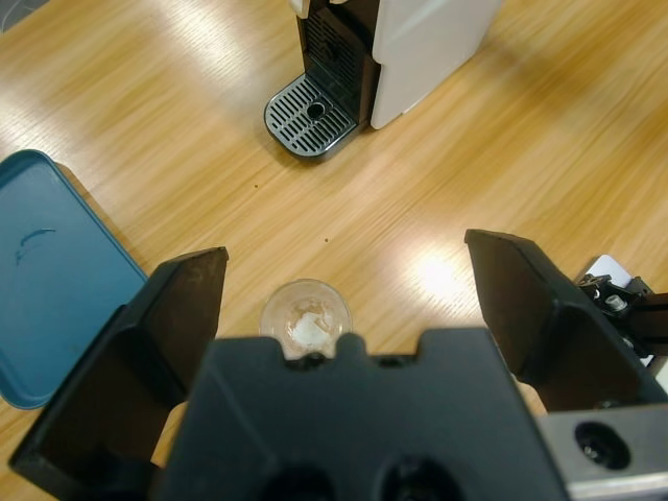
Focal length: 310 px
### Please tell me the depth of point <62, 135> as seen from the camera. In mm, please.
The scene depth at point <62, 135> is 339 mm.

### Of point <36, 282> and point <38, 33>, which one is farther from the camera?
Of point <38, 33> and point <36, 282>, the camera is farther from point <38, 33>.

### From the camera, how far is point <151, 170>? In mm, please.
The distance from the camera to point <151, 170> is 337 mm.

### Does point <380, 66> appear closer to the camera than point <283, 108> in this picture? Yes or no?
Yes.

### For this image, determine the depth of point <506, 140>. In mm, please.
From the viewpoint of this photo, point <506, 140> is 365 mm away.

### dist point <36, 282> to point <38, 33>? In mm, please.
The distance of point <36, 282> from point <38, 33> is about 317 mm.

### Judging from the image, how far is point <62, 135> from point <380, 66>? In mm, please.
The real-world distance between point <62, 135> and point <380, 66> is approximately 355 mm.

